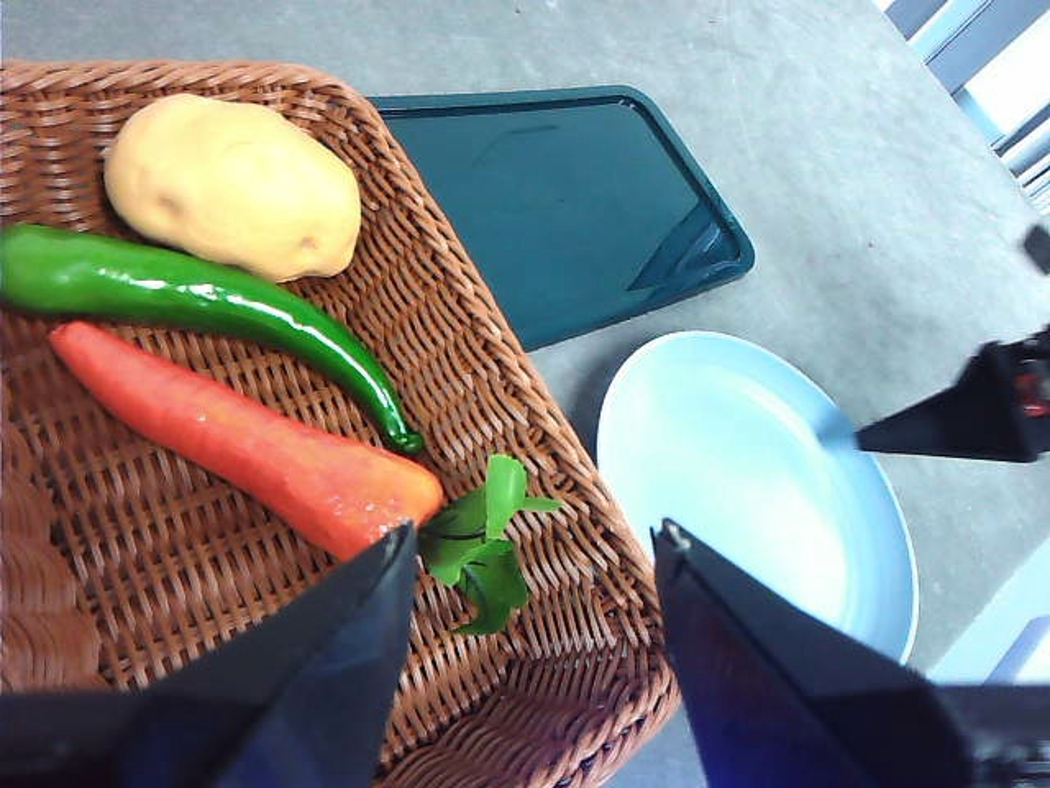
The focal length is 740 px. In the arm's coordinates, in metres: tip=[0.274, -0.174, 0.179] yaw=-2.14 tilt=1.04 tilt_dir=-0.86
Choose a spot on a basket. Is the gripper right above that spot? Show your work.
Basket: pixel (542, 427)
Spot straight below the gripper: (332, 724)
Error right in the image ≈ 0.050 m
Error up in the image ≈ 0.097 m
Image right, in the arm's axes = (cos(yaw), sin(yaw)) = (cos(-2.14), sin(-2.14)) = (-0.539, -0.842)
Image up, in the arm's axes = (-sin(yaw), cos(yaw)) = (0.842, -0.539)
Move = error right × image right + error up × image up = 0.050 × (-0.539, -0.842) + 0.097 × (0.842, -0.539) = (0.055, -0.094) m
New position = tip + move = (0.274, -0.174) + (0.055, -0.094) = (0.329, -0.268) m
Length of the move = √(0.055² + (-0.094)²) = 0.109 m
Lined up (within 0.02 m)? 0.109 ≥ 0.02, so no
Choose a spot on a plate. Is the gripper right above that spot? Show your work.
Plate: pixel (747, 476)
Spot straight below the gripper: (332, 724)
Error right in the image ≈ 0.202 m
Error up in the image ≈ 0.142 m
Image right, in the arm's axes = (cos(yaw), sin(yaw)) = (cos(-2.14), sin(-2.14)) = (-0.539, -0.842)
Image up, in the arm's axes = (-sin(yaw), cos(yaw)) = (0.842, -0.539)
Move = error right × image right + error up × image up = 0.202 × (-0.539, -0.842) + 0.142 × (0.842, -0.539) = (0.011, -0.247) m
New position = tip + move = (0.274, -0.174) + (0.011, -0.247) = (0.285, -0.421) m
Length of the move = √(0.011² + (-0.247)²) = 0.247 m
Lined up (within 0.02 m)? 0.247 ≥ 0.02, so no
